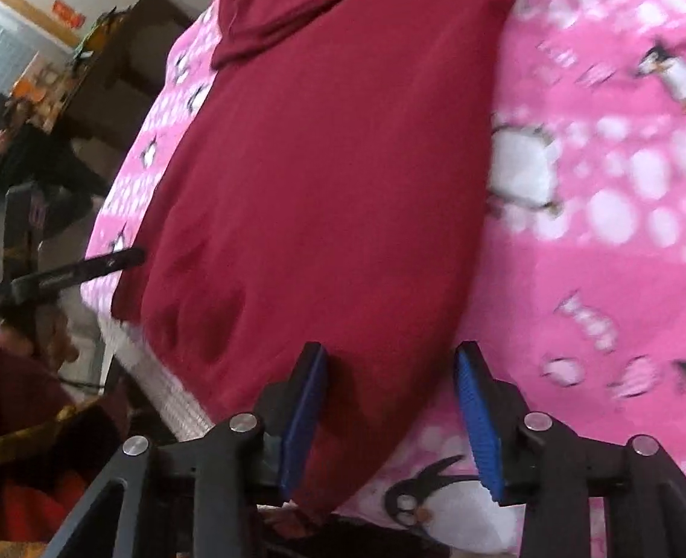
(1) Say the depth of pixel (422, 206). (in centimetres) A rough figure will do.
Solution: Close to 14 cm.
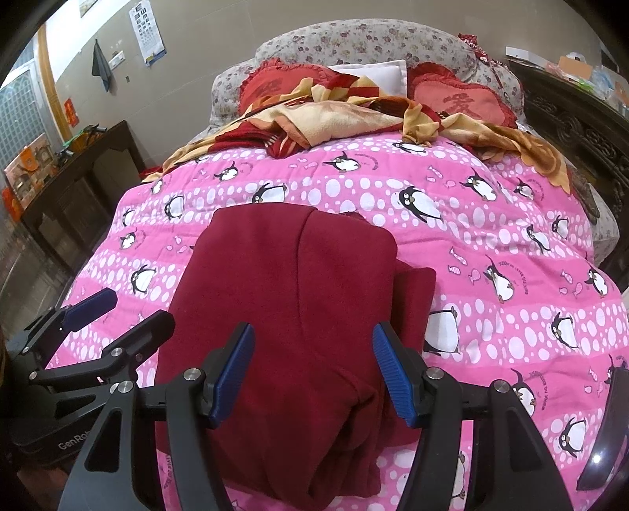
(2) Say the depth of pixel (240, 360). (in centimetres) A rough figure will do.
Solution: Close to 9 cm.
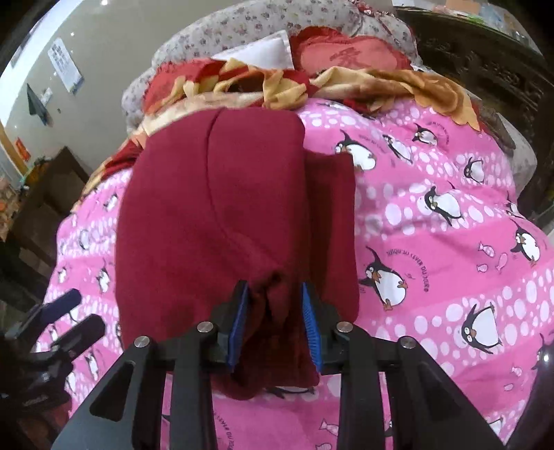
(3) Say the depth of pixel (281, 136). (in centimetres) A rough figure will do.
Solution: Close to 15 cm.
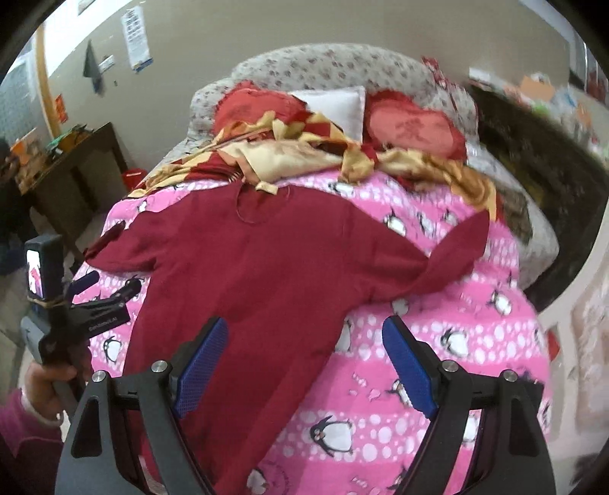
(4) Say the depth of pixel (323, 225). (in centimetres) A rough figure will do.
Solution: Close to 36 cm.
